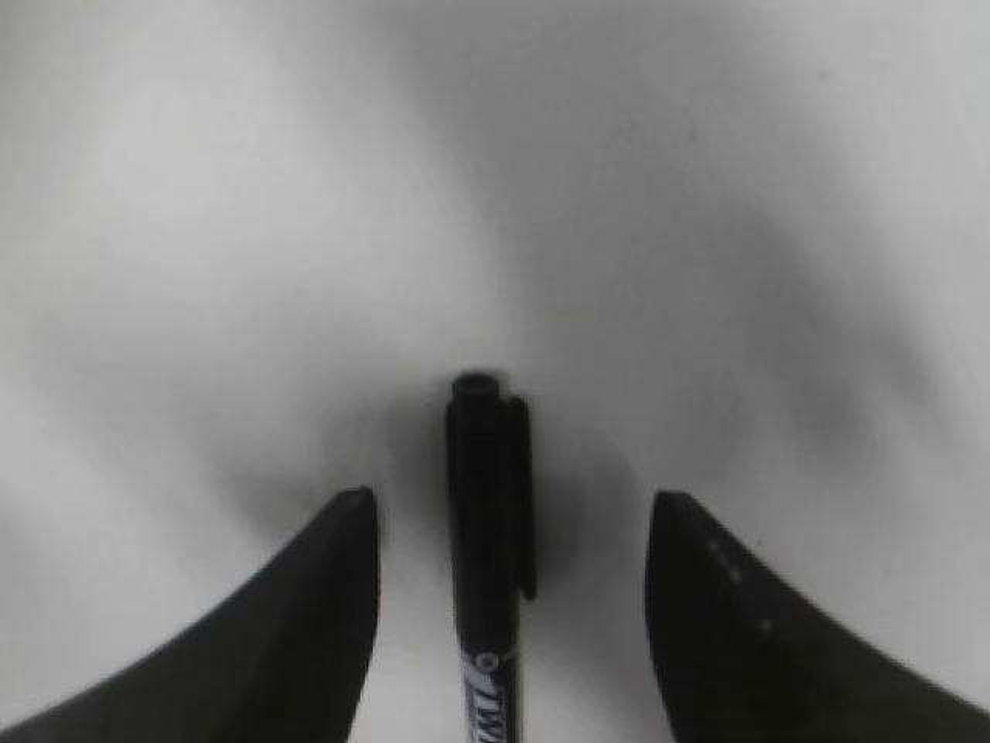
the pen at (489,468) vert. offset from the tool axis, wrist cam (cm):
up by 1.2
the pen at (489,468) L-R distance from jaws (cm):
left by 0.3
